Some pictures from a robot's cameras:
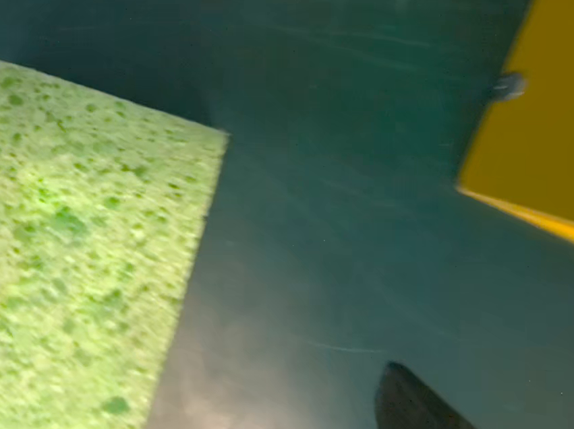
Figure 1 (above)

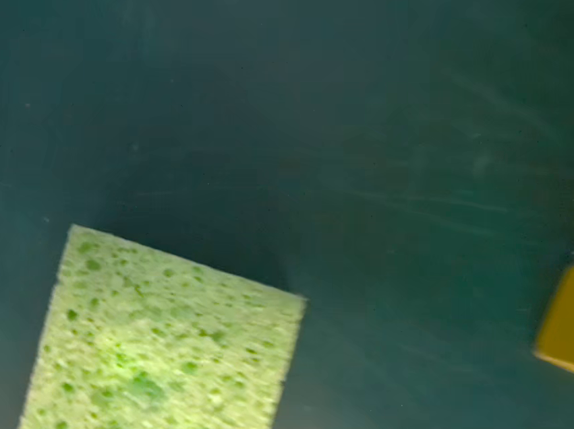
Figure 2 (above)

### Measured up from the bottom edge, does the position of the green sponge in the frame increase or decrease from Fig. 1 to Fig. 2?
decrease

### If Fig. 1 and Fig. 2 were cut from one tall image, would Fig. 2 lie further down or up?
up

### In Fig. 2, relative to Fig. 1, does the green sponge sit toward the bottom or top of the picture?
bottom

